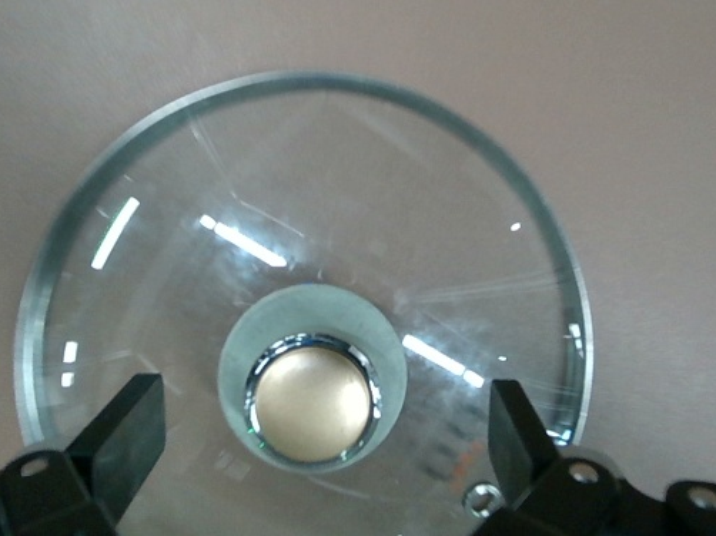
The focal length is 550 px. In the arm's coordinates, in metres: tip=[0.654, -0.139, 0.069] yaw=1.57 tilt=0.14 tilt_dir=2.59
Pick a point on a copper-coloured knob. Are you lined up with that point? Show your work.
Copper-coloured knob: pixel (313, 402)
Spot straight below the gripper: (327, 389)
Error right in the picture ~ -0.004 m
Error up in the picture ~ -0.004 m
Picture right, in the arm's axes = (cos(yaw), sin(yaw)) = (cos(1.57), sin(1.57)) = (0.001, 1.000)
Picture up, in the arm's axes = (-sin(yaw), cos(yaw)) = (-1.000, 0.001)
Move = error right * picture right + error up * picture up = -0.004 * (0.001, 1.000) + (-0.004) * (-1.000, 0.001) = (0.004, -0.004) m
Goal = tip + move = (0.654, -0.139) + (0.004, -0.004) = (0.658, -0.143) m
Distance to move = sqrt(0.004**2 + (-0.004)**2) = 0.006 m
Lined up (within 0.02 m)? 0.006 < 0.02, so yes
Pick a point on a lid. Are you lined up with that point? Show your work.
Lid: pixel (315, 194)
Spot straight below the gripper: (327, 389)
Error right in the picture ~ -0.003 m
Error up in the picture ~ 0.068 m
Picture right, in the arm's axes = (cos(yaw), sin(yaw)) = (cos(1.57), sin(1.57)) = (0.001, 1.000)
Picture up, in the arm's axes = (-sin(yaw), cos(yaw)) = (-1.000, 0.001)
Move = error right * picture right + error up * picture up = -0.003 * (0.001, 1.000) + 0.068 * (-1.000, 0.001) = (-0.068, -0.003) m
Goal = tip + move = (0.654, -0.139) + (-0.068, -0.003) = (0.586, -0.142) m
Distance to move = sqrt((-0.068)**2 + (-0.003)**2) = 0.068 m
Lined up (within 0.02 m)? 0.068 >= 0.02, so no
